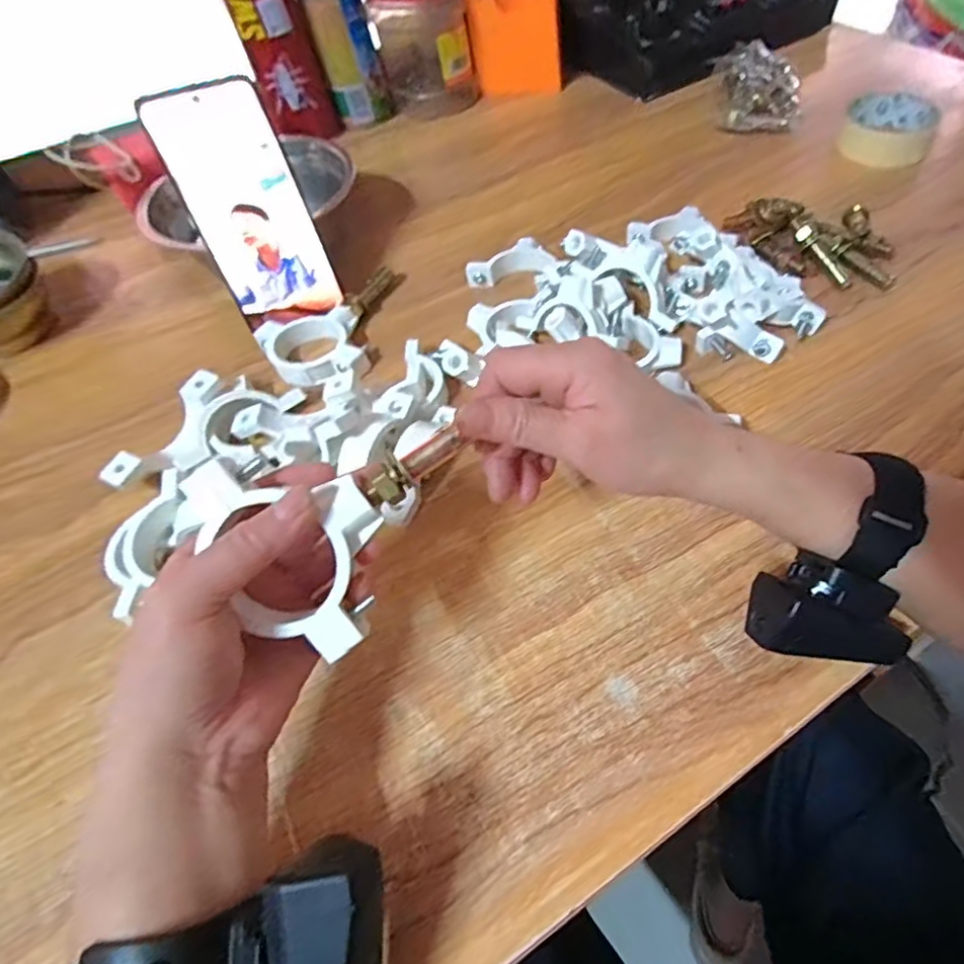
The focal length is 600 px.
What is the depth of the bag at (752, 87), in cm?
62.6
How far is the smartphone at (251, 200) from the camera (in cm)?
42.2
